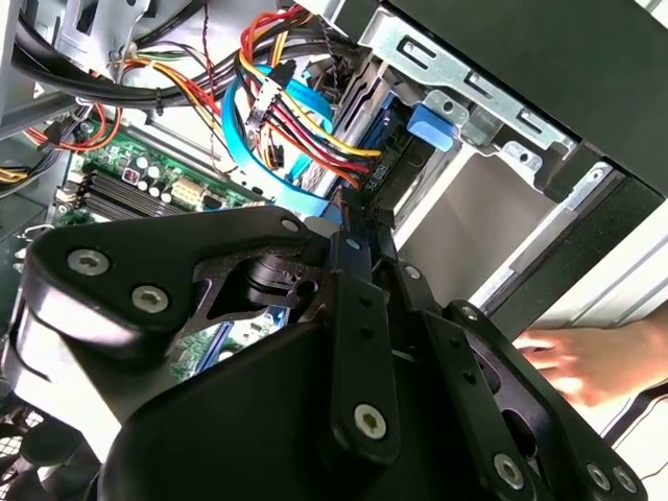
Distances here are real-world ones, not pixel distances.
point [147, 305] to point [388, 461] dist: 0.045 metres
point [430, 241] vs point [388, 461] nearer: point [388, 461]
depth reading for point [319, 225]: 0.133 metres
closer to camera (point [147, 305] vs point [230, 42]): point [147, 305]
point [268, 406] observed depth: 0.067 metres
Distance (point [319, 225], point [430, 241]): 0.169 metres
point [591, 90] camera distance: 0.128 metres
point [268, 406] distance from point [230, 42]: 0.268 metres
